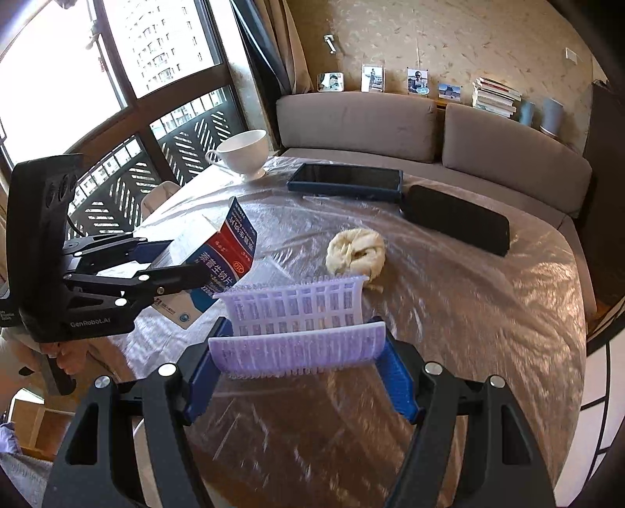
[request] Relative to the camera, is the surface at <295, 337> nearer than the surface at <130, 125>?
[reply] Yes
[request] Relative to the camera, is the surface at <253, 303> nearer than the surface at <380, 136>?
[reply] Yes
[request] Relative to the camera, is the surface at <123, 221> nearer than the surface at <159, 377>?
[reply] No
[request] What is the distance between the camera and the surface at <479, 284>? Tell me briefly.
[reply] Looks like 19.1cm.
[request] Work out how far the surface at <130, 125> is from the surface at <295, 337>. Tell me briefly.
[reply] Close to 128.9cm.
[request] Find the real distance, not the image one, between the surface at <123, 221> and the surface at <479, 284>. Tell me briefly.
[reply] Around 145.5cm.
